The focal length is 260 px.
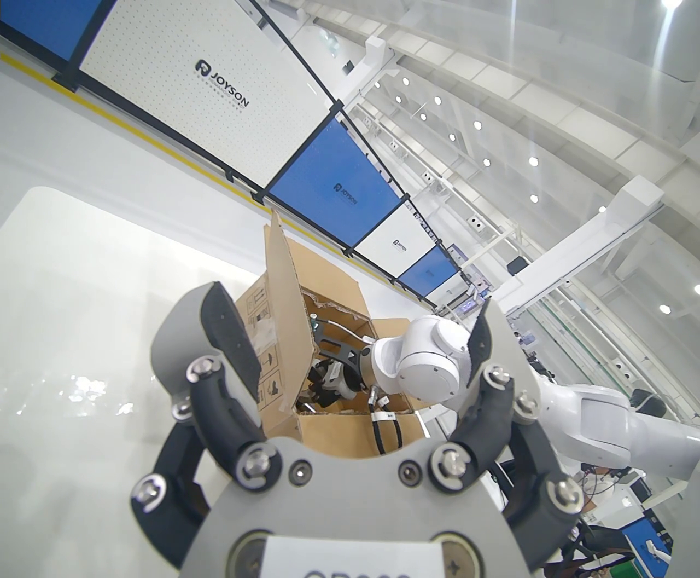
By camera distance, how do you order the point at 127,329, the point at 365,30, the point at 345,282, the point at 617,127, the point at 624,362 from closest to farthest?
the point at 127,329 < the point at 345,282 < the point at 617,127 < the point at 624,362 < the point at 365,30

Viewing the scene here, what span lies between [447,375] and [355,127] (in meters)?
2.646

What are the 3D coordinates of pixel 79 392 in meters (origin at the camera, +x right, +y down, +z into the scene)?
(-0.310, 0.115, 0.269)

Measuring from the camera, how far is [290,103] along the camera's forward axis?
2.011 metres

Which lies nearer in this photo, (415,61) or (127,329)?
(127,329)

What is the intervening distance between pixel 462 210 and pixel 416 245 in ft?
16.513

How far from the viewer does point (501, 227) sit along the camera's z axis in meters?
8.172

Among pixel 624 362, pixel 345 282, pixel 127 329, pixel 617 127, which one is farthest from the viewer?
pixel 624 362

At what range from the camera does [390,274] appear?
447.8cm

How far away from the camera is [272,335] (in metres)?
0.346

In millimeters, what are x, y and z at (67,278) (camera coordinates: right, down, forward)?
(-391, -15, 328)

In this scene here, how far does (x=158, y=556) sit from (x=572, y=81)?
10324mm

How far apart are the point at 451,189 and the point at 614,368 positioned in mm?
7435

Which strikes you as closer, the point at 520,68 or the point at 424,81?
the point at 520,68

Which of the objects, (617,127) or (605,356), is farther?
(605,356)

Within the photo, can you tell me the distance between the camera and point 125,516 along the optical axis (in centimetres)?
23.6

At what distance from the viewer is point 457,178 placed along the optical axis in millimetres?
8607

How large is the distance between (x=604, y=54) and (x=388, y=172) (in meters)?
7.327

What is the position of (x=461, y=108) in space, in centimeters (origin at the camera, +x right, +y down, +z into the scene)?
(340.1, -585.9, 822.5)

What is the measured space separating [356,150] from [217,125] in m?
1.242

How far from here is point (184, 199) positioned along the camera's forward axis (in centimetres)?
166.2

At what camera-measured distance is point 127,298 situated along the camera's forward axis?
379mm

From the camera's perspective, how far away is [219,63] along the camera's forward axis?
1650 mm
